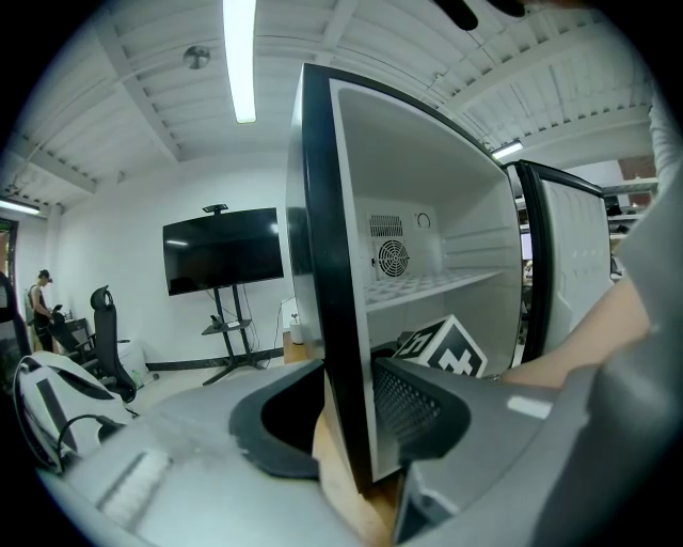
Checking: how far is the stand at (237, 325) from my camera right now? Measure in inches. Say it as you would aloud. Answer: fifty-three inches
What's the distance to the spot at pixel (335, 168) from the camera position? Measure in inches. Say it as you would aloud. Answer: three inches
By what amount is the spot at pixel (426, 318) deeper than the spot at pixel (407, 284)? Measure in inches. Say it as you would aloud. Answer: six inches
